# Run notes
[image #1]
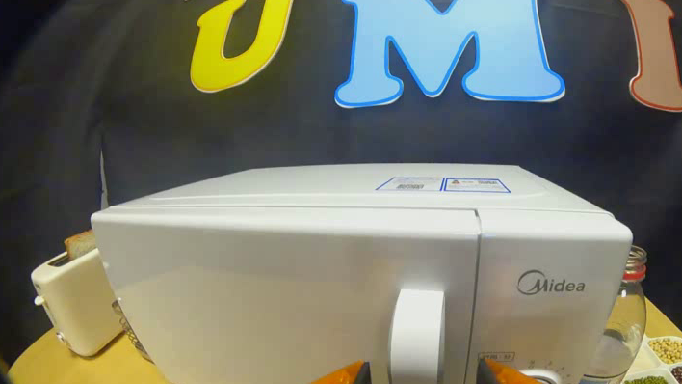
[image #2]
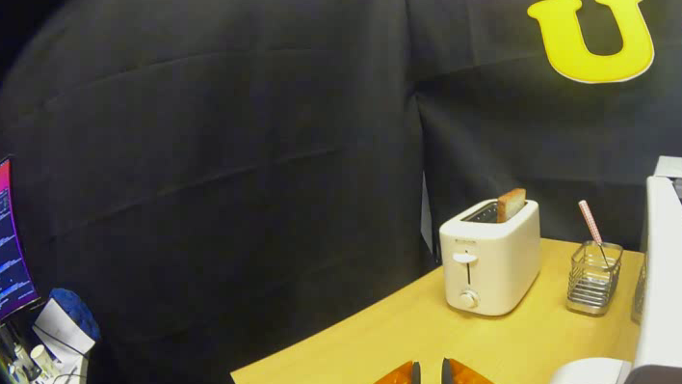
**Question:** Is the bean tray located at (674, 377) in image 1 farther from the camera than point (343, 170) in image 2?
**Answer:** no

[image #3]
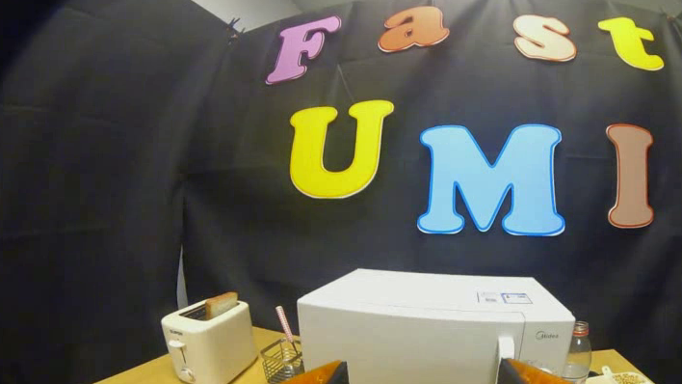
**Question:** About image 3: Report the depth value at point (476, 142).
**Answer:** 71.8 centimeters

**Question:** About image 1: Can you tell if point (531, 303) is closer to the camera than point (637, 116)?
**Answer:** yes

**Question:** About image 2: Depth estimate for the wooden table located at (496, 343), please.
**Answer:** 34.2 centimeters

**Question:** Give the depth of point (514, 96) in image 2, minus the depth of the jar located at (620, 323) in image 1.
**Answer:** 58.7 centimeters

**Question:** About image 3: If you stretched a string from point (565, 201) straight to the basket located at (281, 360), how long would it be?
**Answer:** 74.3 centimeters

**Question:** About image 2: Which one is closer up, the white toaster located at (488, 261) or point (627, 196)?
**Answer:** the white toaster located at (488, 261)

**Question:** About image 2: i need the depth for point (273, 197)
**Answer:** 81.1 centimeters

